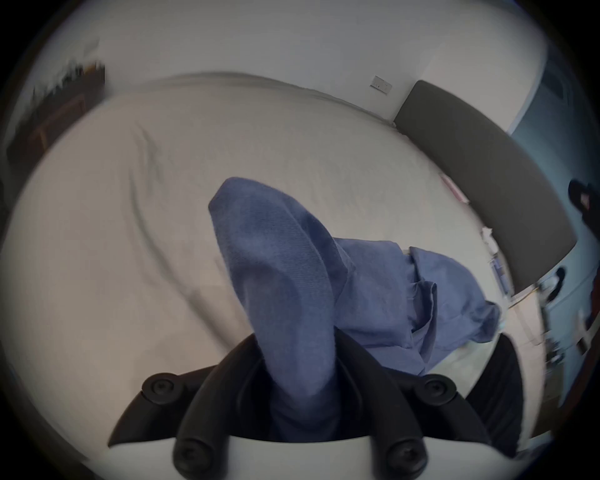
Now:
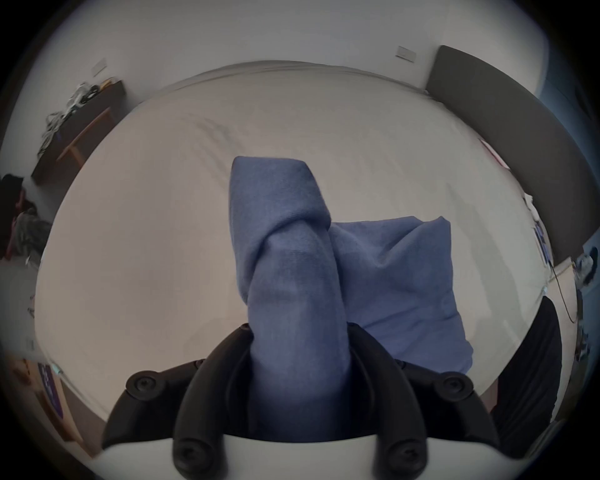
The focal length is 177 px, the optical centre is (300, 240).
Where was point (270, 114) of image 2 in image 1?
[204, 137]
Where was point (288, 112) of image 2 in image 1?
[223, 137]
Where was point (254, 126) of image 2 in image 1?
[181, 151]
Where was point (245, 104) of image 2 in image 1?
[188, 123]
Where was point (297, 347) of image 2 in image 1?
moved
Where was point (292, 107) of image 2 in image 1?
[230, 131]
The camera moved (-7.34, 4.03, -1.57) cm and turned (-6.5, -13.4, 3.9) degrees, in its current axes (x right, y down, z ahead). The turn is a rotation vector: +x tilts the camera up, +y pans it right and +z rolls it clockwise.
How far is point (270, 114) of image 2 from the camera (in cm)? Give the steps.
Match in image 1: (204, 137)
Lens distortion: too large to triangulate
Estimated depth ≈ 30.5 cm
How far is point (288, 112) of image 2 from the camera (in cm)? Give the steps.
Match in image 1: (223, 137)
Lens distortion: too large to triangulate
Estimated depth ≈ 31.1 cm
